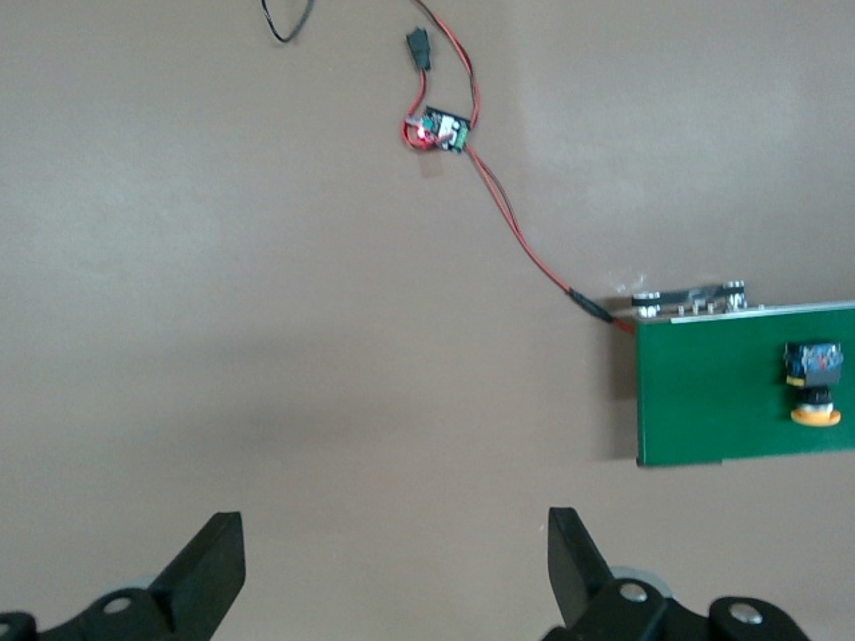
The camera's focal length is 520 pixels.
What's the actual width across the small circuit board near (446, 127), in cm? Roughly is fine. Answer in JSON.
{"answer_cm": 3}
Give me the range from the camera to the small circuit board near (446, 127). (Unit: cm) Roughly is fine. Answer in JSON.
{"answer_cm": 53}
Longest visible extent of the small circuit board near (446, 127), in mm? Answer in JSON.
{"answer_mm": 48}
